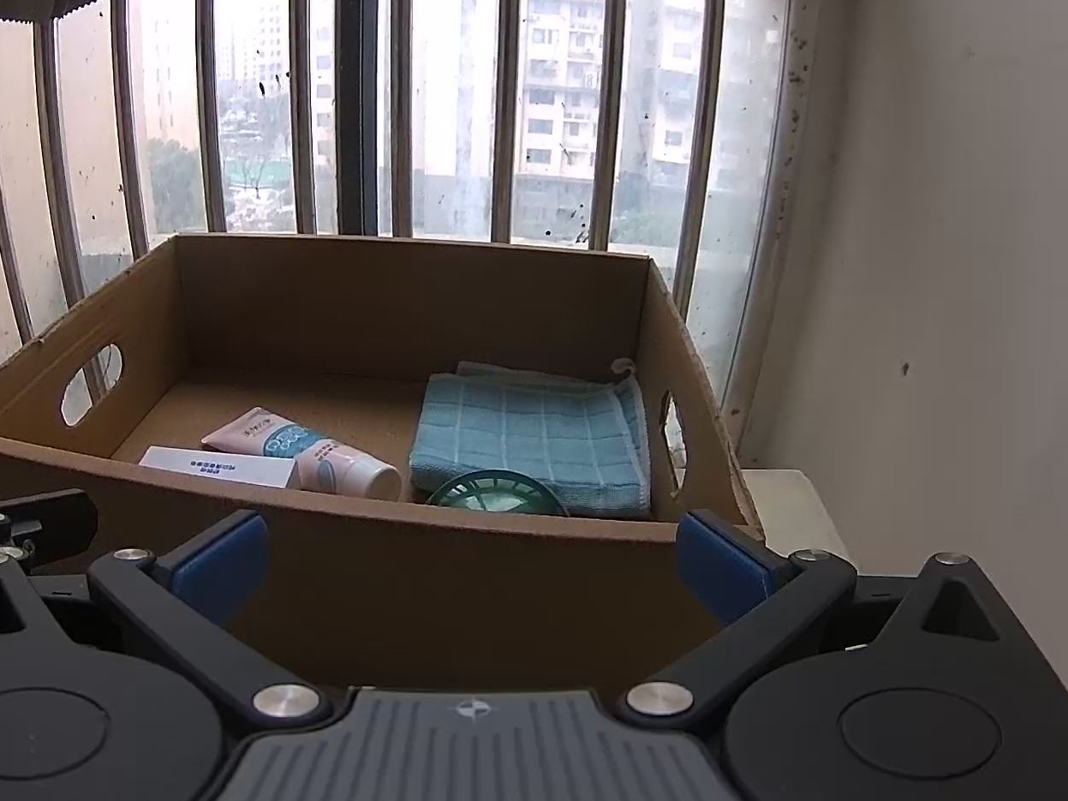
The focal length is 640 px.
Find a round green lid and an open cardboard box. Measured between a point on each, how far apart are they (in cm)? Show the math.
Round green lid: at (497, 492), depth ~ 34.5 cm
Open cardboard box: at (394, 576), depth ~ 21.2 cm
Offset across the image ~ 4.1 cm
Depth offset = 34.5 - 21.2 = 13.3 cm
Total distance = sqrt(offset across the image**2 + depth offset**2) = sqrt(4.1**2 + 13.3**2) = 13.9 cm
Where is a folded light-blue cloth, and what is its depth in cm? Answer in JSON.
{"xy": [531, 434], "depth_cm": 43.1}
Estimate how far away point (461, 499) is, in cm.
33.9
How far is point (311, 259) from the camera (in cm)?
44.9
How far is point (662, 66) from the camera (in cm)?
67.5
